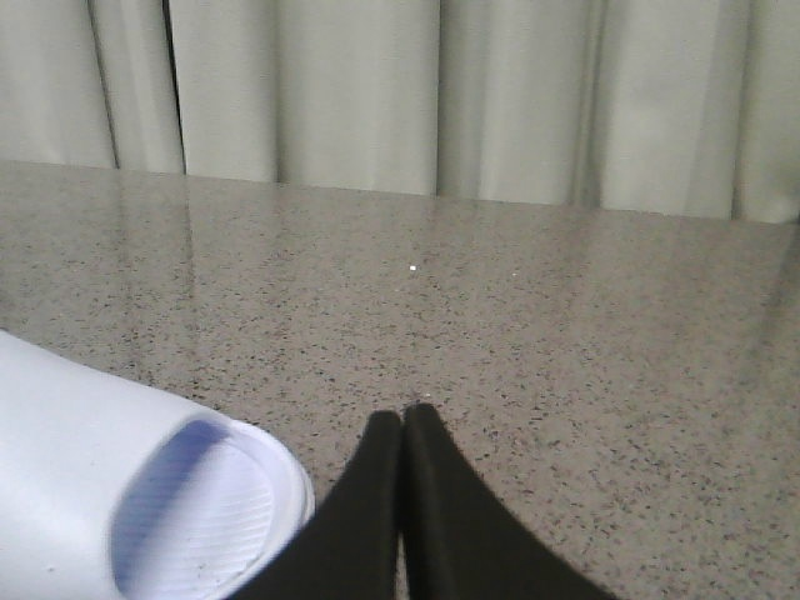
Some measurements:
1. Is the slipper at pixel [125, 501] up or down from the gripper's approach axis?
Down.
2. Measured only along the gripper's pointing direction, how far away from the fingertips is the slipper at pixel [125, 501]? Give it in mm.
About 40 mm.
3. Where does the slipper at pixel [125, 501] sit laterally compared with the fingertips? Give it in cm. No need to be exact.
8 cm to the left.
